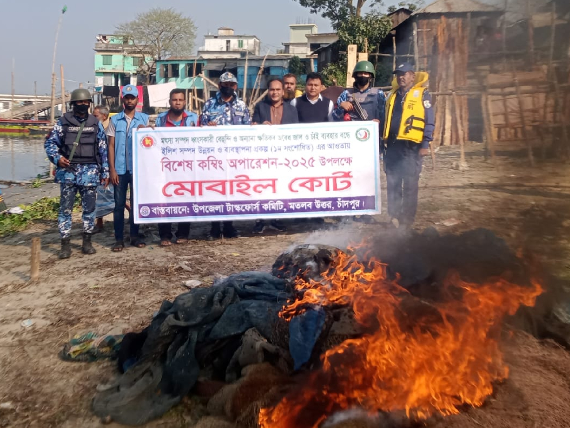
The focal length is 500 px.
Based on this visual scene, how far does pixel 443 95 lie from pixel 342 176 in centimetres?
718

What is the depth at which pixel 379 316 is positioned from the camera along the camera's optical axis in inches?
129

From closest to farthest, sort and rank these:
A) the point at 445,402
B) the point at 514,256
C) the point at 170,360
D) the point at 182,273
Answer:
the point at 445,402, the point at 170,360, the point at 514,256, the point at 182,273

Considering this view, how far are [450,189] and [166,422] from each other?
25.4ft

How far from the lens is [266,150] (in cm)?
701

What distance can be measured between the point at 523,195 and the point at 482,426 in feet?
18.6

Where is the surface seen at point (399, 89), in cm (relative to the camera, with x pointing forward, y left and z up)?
(691, -150, 165)

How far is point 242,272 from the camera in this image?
5.27 meters

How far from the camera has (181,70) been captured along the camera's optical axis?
1688 inches

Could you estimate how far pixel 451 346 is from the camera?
10.2 feet

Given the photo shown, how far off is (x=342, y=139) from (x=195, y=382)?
4604 mm

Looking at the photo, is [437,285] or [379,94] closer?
[437,285]

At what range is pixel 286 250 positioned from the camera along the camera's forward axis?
5.55 metres

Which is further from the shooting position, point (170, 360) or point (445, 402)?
point (170, 360)

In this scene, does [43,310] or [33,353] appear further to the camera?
[43,310]

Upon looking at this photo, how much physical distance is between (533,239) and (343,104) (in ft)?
11.8

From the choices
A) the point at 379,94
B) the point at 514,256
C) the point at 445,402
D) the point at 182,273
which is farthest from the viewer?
the point at 379,94

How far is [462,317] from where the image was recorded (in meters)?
3.31

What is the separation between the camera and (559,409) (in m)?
2.70

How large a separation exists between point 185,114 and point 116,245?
2084mm

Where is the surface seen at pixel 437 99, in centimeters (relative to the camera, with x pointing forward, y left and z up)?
(1338, -384, 291)

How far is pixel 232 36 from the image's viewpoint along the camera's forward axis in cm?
6056

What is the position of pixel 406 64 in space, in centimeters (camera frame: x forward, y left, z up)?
(692, -159, 198)
